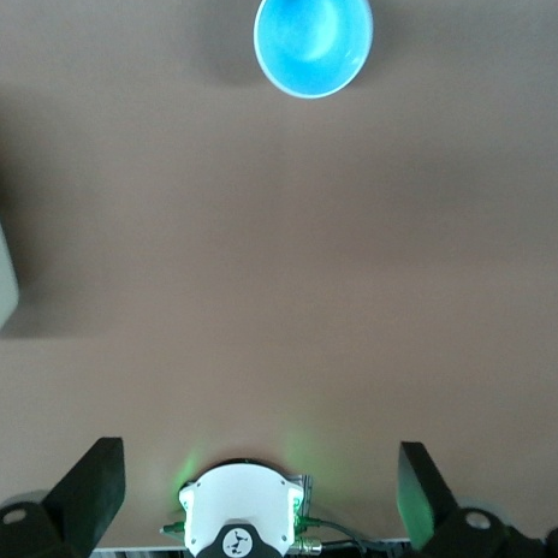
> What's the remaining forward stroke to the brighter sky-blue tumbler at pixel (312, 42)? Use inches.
8.4 in
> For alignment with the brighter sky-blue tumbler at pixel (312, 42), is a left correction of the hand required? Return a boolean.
false
